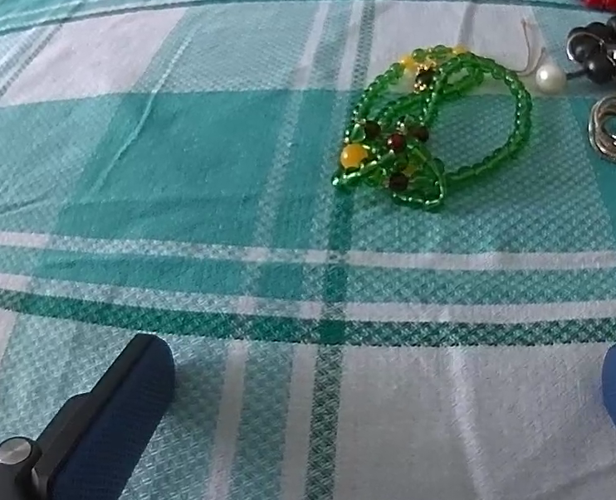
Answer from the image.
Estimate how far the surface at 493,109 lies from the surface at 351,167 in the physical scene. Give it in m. roughly 0.065 metres
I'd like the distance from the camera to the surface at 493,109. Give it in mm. 165 millimetres, roughly.
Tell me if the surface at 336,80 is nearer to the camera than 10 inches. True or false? true
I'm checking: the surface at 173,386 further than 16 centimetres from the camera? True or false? false
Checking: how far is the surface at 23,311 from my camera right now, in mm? I'd estimate 135 millimetres.
